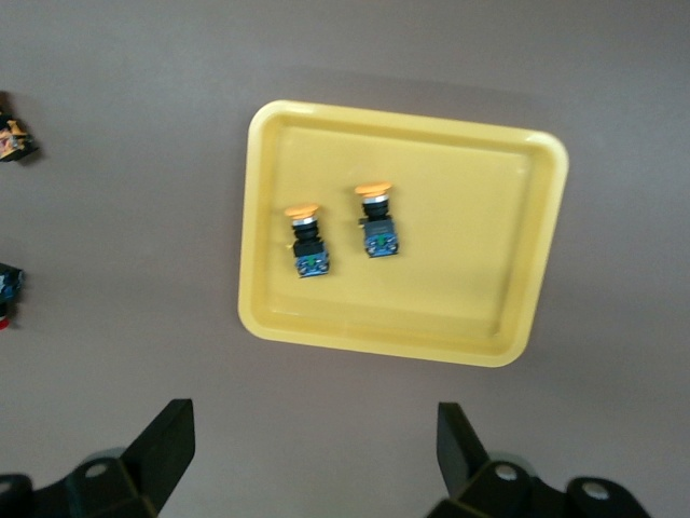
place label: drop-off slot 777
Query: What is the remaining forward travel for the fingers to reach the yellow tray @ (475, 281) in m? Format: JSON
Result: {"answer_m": 0.325}
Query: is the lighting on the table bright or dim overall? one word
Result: Dim
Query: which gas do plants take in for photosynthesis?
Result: Carbon dioxide
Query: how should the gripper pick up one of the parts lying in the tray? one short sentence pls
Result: Close the jaws gently across its narrow body and lift straight up without bumping the part next to it.
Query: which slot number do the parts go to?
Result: Slot 777
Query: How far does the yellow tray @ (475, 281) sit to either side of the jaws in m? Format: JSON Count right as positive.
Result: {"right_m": 0.164}
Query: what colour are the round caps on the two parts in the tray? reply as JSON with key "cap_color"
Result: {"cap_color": "orange"}
